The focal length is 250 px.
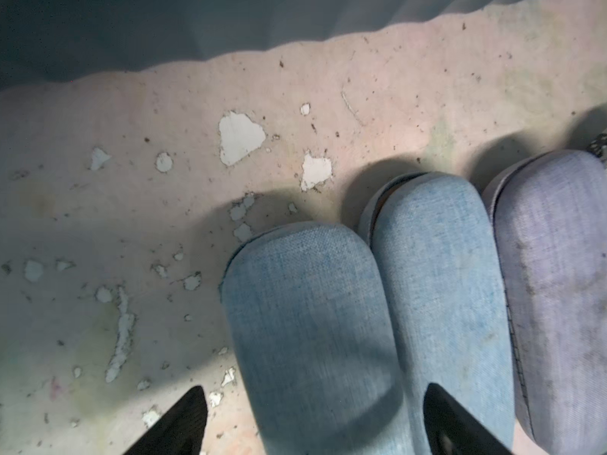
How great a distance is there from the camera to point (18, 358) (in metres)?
0.10

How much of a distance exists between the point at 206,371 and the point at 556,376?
0.534ft

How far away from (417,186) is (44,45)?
5.50 inches

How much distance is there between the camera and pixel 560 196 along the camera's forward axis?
106mm

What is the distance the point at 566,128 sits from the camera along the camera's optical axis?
136mm

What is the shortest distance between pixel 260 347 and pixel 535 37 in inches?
7.38

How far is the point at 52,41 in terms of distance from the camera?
0.09 metres

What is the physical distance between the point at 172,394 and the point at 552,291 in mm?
175

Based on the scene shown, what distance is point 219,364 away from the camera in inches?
4.52

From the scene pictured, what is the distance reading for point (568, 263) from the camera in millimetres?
106

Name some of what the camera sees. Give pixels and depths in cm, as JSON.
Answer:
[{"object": "lilac case", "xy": [557, 275], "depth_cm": 10.6}]

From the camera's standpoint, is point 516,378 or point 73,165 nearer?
point 73,165

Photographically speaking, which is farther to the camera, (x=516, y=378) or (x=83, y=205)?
(x=516, y=378)

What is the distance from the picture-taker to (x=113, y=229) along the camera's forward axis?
0.343 feet

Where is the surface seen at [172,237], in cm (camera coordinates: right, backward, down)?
(-5.4, -10.8, 0.4)

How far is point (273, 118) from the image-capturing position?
0.364 feet

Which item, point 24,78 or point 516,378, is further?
point 516,378

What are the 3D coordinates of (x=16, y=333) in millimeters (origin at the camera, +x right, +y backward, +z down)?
(-111, -102, 39)
